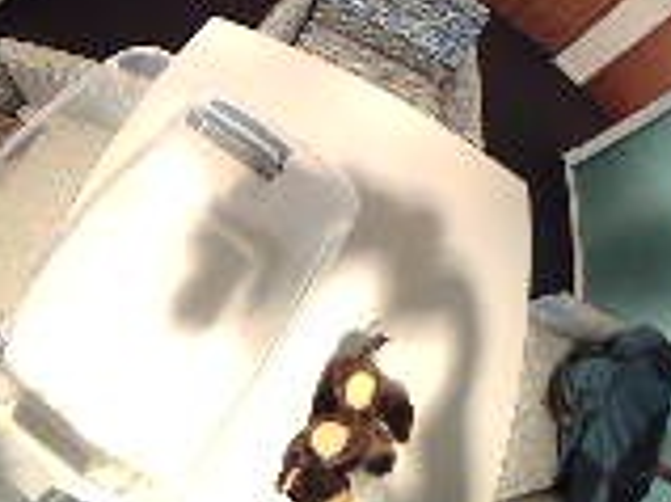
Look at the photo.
does pixel x=424, y=255 exceed 26 cm in distance from the camera
True or false? True.
At what distance from the camera does pixel x=175, y=111 appear, in centimetres? Number only. 31.1
If you measured from the camera, how much farther would pixel x=504, y=495 be than pixel x=415, y=398, in centimetres? Number only. 38.7
What's the difference between how far pixel x=546, y=331 is and how far pixel x=251, y=305 is from the camera, in centimetres? Number only. 71.5
What depth does the camera see pixel x=390, y=407 at, in centimetres? Number only. 37.7
